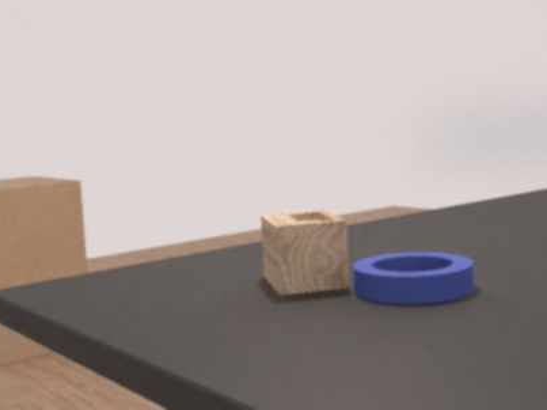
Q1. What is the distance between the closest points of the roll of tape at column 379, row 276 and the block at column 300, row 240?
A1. about 0.006 m

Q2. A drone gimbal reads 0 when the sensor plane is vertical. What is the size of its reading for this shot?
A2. about 7 deg

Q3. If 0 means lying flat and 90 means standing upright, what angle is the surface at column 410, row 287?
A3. about 90 deg

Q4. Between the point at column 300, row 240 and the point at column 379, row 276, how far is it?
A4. about 0.090 m

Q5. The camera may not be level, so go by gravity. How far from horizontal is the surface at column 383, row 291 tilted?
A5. about 90 deg

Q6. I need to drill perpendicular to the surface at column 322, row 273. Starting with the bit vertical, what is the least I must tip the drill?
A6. about 90 deg

